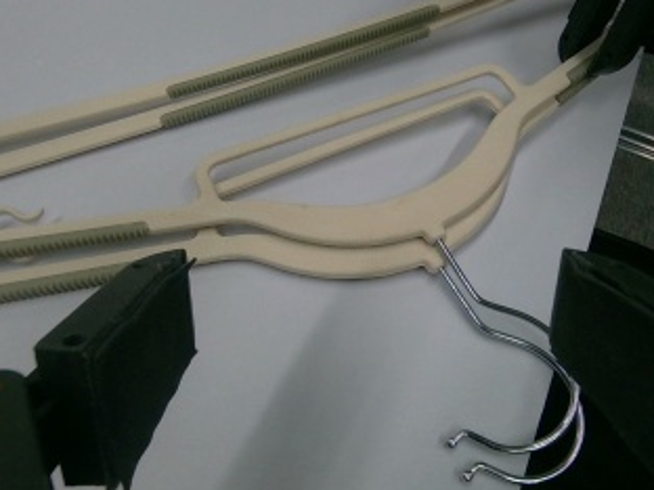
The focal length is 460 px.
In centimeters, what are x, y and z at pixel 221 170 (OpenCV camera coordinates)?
(-4.8, -3.4, 20.6)

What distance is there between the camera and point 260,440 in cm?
14.4

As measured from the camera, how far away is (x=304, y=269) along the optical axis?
17.5cm

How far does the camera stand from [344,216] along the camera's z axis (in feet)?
0.604

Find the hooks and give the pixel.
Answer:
(573, 396)

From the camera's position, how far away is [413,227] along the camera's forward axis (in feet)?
0.596

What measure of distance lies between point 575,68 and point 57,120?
25.3cm

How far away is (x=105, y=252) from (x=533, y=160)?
19.1 cm

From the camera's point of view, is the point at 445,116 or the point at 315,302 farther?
the point at 445,116

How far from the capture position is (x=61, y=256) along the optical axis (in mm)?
179

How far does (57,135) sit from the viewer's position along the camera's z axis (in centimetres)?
21.8

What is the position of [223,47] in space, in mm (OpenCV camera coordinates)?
(-58, -110, 253)

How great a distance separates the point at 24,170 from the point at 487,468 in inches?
8.65

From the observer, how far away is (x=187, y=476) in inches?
5.41

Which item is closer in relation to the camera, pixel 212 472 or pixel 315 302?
pixel 212 472

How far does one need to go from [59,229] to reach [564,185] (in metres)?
0.214

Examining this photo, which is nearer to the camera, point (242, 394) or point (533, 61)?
point (242, 394)

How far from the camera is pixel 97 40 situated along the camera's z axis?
9.95 inches
